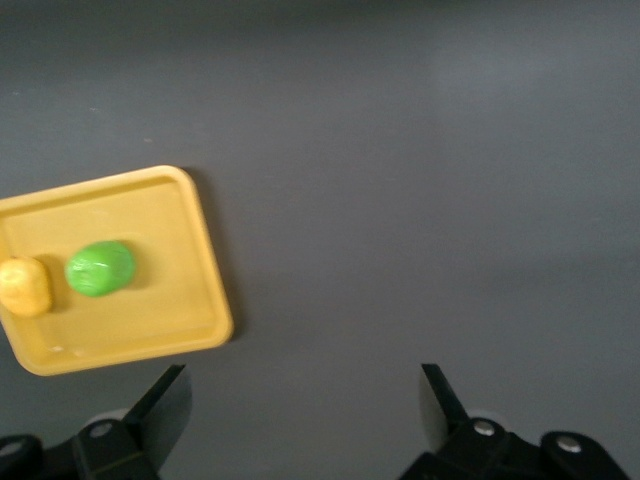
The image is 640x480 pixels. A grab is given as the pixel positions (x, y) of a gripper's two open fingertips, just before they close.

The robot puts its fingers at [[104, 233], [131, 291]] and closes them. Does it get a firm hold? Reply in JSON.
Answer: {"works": false, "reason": "slips"}

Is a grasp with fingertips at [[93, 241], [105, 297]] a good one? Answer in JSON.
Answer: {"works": true}

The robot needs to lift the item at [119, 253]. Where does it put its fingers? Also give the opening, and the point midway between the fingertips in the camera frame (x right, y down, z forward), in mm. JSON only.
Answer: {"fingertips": [[84, 239], [119, 296]], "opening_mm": 90, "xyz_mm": [-302, 37, 528]}

